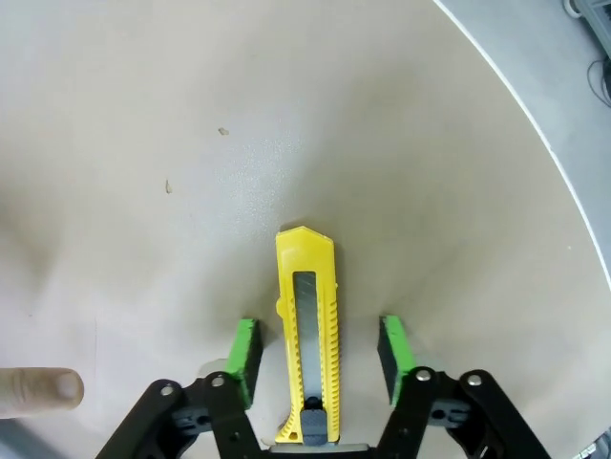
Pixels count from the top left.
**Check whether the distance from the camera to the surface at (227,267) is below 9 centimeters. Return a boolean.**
False

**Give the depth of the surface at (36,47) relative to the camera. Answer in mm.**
111 millimeters

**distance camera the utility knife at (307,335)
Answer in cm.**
15 centimeters

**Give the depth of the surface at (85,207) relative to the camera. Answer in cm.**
14 centimeters

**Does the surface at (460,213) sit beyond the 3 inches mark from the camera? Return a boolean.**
True

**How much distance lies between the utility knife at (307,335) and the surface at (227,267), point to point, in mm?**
47 millimeters

